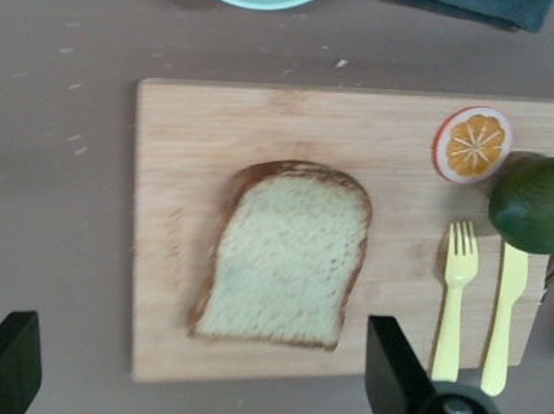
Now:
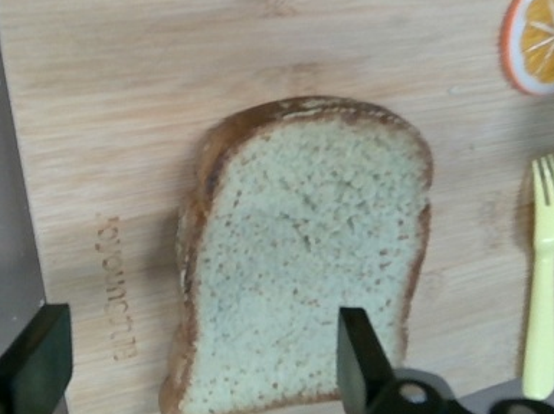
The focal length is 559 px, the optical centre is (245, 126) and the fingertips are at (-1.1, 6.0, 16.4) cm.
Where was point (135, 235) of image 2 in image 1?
[190, 221]
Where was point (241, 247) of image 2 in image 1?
[246, 240]
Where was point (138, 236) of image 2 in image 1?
[192, 222]
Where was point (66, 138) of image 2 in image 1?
[163, 162]
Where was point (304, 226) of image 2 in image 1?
[285, 236]
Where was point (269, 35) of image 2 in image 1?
[284, 124]
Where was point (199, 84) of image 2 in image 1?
[239, 145]
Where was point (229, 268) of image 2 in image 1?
[237, 251]
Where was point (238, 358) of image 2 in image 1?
[235, 305]
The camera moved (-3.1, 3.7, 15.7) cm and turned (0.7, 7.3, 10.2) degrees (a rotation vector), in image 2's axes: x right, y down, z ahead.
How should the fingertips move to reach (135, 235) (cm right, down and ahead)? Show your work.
In image 1: (190, 221)
Lens distortion: small, but there's too little parallax to triangulate reliably
Estimated depth: about 22.1 cm
Right of the camera = (x - centre x) * depth / focal length = (135 - 245) * 22.1 / 559 = -4.3 cm
Down from the camera = (y - centre y) * depth / focal length = (235 - 126) * 22.1 / 559 = 4.3 cm
Offset = (right, down, depth) - fingertips = (-4.3, 4.3, 22.1) - (-1.1, 6.0, 16.4) = (-3.2, -1.7, 5.7) cm
If I closed now, would that point be between the fingertips? no
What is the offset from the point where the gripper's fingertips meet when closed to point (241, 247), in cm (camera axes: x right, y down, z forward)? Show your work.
In image 1: (246, 240)
Lens distortion: small
Corrected for the turn = (246, 240) rotated by (-0.7, -7.3, -10.2) degrees = (196, 252)
Disparity in x = 196 - 241 = -45 px
Pixels from centre = 196 - 245 = -49 px
Depth = (focal length * move right - pixels from centre * move ahead) / disparity = (559 * (-3.1) - (-49) * 15.7) / (-45) = (-1732.9 - (-769.3)) / (-45) = -963.6 / (-45) = 21.4 cm
Right of the camera = (x - centre x) * depth / focal length = (241 - 245) * 21.4 / 559 = -0.2 cm
Down from the camera = (y - centre y) * depth / focal length = (247 - 126) * 21.4 / 559 = 4.6 cm
Offset = (right, down, depth) - fingertips = (-0.2, 4.6, 21.4) - (-1.1, 6.0, 16.4) = (0.9, -1.4, 5.0) cm
If I closed now, would that point be between the fingertips? no
